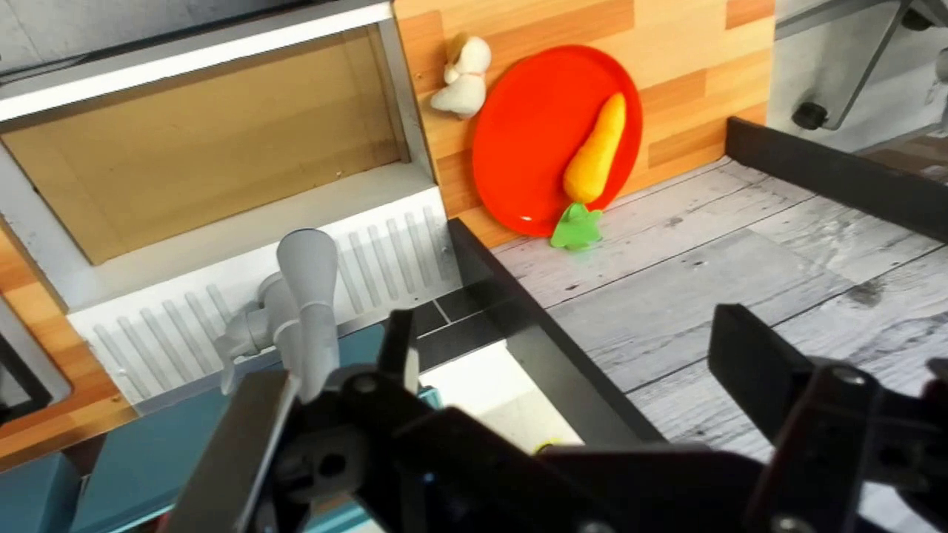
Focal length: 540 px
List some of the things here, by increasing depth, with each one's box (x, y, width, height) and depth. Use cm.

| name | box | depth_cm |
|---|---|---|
| white dog figurine | [431, 33, 61, 86] | 42.7 |
| gray toy faucet | [214, 229, 125, 174] | 43.5 |
| red plate | [473, 46, 169, 191] | 49.4 |
| yellow toy carrot | [564, 93, 62, 111] | 51.3 |

